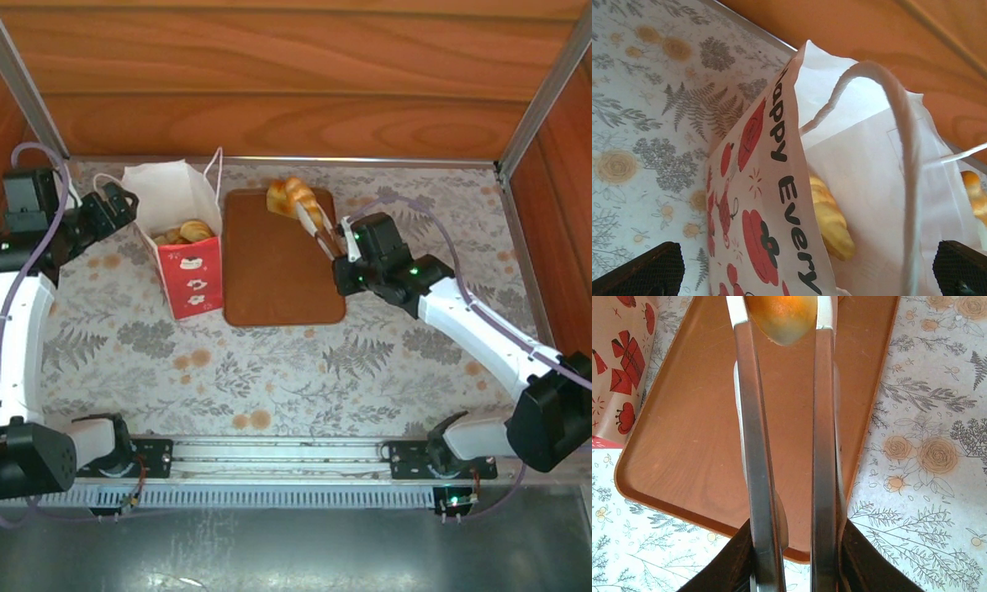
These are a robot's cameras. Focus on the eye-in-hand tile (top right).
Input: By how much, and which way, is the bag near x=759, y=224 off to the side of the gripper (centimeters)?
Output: About 3.2 cm left, I think.
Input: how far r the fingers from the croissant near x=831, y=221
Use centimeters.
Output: The gap is 19.0 cm.
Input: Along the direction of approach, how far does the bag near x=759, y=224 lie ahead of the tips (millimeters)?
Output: I'd say 67 mm.
